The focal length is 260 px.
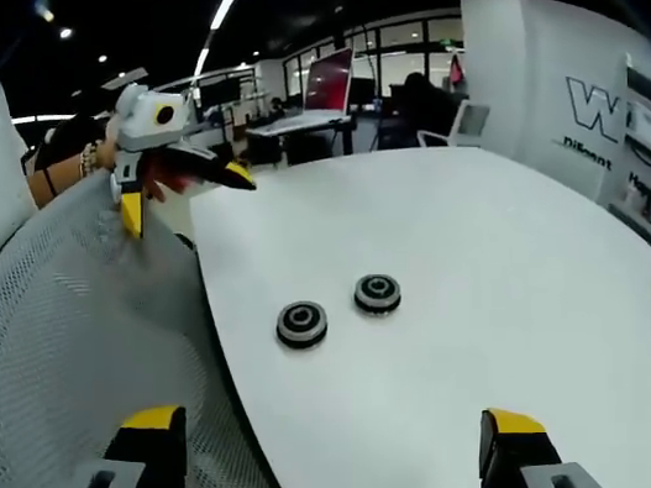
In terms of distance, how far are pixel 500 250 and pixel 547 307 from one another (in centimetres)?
11.4

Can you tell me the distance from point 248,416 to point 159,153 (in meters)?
0.298

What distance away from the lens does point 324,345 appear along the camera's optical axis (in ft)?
0.686

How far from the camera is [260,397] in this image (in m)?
0.169

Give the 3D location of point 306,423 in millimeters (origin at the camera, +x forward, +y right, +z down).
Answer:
(151, -14, 124)

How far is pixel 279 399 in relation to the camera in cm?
16.8

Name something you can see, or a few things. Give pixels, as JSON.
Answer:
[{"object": "beaded bracelet", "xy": [87, 161]}]

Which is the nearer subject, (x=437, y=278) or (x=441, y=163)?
(x=437, y=278)

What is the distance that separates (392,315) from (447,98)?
6.710 feet

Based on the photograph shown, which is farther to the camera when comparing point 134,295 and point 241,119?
point 241,119

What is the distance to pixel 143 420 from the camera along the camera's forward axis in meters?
0.065

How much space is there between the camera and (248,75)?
4.102 meters

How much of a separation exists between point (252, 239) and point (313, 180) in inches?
9.55

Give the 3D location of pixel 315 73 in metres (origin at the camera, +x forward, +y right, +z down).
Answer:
(0.806, -0.040, -0.626)

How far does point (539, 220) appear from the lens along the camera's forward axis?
0.397m

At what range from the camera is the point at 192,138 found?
300.4 centimetres

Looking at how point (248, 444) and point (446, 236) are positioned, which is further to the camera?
point (446, 236)

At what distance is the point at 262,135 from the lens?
656 mm
